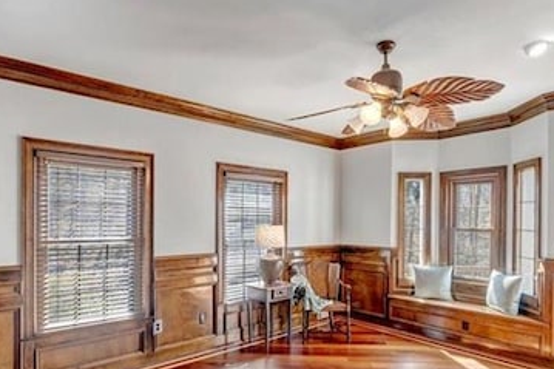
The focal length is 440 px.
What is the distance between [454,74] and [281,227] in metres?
2.43

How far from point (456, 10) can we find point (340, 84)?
4.81ft

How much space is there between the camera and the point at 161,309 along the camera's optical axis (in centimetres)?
434

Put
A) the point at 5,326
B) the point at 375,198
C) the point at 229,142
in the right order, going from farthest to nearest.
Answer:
the point at 375,198 → the point at 229,142 → the point at 5,326

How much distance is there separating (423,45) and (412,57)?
0.74ft

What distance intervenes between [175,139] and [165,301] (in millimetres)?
1650

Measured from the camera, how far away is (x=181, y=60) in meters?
3.50

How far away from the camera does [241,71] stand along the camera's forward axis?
3725 millimetres

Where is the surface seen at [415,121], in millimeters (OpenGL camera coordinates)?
(1031, 458, -3306)

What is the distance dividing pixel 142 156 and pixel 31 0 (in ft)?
6.05

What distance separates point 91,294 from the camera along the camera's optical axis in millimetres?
3920

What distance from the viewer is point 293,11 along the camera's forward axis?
267cm

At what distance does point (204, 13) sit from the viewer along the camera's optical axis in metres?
2.71

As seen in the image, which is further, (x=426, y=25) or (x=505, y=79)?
(x=505, y=79)

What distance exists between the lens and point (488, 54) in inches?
131

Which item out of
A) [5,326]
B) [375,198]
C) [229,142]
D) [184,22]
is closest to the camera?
[184,22]

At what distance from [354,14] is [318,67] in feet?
2.98

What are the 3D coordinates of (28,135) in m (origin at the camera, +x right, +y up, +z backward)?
(-2.00, 0.39, -3.61)

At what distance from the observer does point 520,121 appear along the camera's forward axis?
4.84m

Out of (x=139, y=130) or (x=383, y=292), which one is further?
(x=383, y=292)

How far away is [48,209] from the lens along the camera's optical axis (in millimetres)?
3700

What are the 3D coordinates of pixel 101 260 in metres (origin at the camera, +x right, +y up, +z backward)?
(-1.60, -0.70, -3.99)

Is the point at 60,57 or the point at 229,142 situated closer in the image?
the point at 60,57
